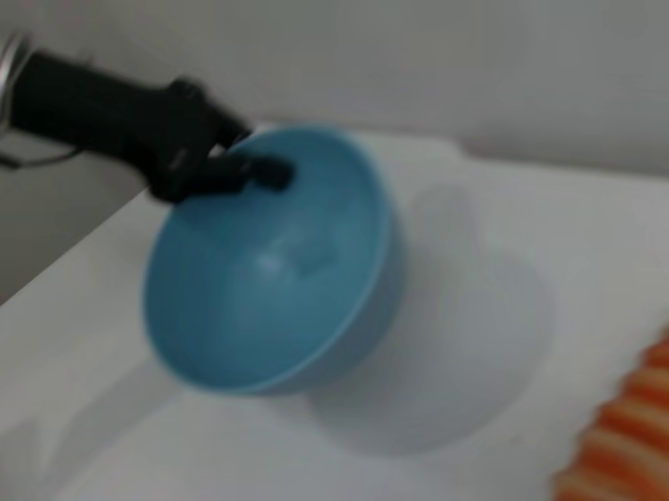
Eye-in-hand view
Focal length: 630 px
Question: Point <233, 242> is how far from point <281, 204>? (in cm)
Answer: roughly 4.9cm

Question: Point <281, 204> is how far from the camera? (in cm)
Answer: About 49.8cm from the camera.

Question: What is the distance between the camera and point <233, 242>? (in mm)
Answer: 503mm, roughly.

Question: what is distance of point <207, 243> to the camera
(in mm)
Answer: 497mm, roughly.

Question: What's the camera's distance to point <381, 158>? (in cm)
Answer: It's 67.3cm away.

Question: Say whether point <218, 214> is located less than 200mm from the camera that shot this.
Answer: no

